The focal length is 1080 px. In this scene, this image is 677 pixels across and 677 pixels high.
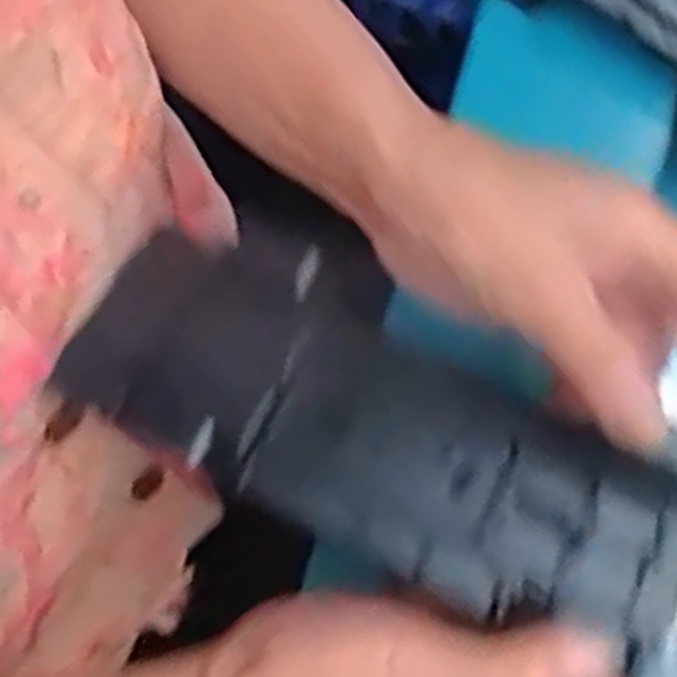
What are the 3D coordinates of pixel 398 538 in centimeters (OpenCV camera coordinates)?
(1.8, 5.9, 31.6)

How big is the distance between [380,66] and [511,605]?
0.567 feet

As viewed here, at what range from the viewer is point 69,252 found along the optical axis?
316mm

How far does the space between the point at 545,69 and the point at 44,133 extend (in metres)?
0.223

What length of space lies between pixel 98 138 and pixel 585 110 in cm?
21.0

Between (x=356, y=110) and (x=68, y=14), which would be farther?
(x=356, y=110)

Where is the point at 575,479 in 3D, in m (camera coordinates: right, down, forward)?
(0.073, 0.043, 0.328)

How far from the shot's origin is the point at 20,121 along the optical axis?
0.286m

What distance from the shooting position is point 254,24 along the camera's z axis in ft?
1.155

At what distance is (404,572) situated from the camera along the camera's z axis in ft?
1.027

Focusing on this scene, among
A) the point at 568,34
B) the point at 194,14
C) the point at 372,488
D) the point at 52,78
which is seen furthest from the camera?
the point at 568,34

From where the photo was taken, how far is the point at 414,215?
12.53 inches

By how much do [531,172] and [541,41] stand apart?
13.7cm

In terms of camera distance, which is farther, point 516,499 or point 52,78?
point 516,499

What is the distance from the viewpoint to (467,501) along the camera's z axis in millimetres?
319

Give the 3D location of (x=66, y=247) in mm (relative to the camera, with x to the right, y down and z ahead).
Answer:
(-79, -26, 314)

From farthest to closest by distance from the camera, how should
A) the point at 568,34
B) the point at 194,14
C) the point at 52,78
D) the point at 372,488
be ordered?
1. the point at 568,34
2. the point at 194,14
3. the point at 372,488
4. the point at 52,78

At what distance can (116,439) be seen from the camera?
0.378 metres

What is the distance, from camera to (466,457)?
0.325 m

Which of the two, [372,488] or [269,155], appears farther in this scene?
[269,155]

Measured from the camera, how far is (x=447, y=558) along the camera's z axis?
0.311 metres

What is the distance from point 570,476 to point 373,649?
0.088 m
